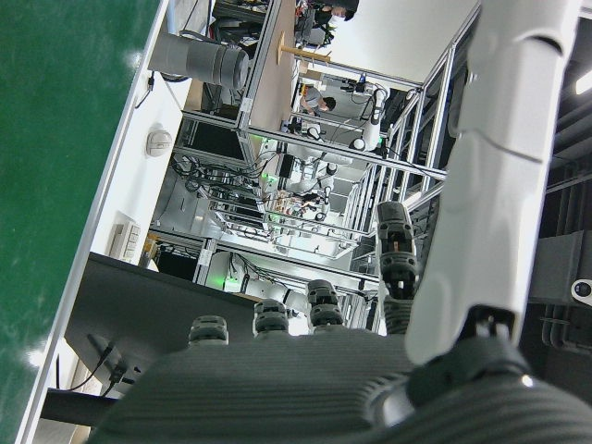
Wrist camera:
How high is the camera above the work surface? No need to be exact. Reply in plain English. The camera is at 121 millimeters.
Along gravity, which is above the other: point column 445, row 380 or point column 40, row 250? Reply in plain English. Point column 445, row 380 is higher.
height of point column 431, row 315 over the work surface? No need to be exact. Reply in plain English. Its height is 146 millimeters.
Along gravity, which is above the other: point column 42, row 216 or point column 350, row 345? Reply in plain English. It's point column 350, row 345.
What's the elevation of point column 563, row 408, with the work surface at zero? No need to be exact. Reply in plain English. It's 162 millimeters up.
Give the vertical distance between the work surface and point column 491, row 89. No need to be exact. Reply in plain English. It's 147 millimeters up.
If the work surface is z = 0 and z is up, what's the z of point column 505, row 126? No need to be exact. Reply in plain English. It's 150 millimeters up.
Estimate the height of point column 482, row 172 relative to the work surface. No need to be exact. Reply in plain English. Its height is 148 millimeters.
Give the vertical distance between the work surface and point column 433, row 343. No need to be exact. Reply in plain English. Its height is 147 millimeters.
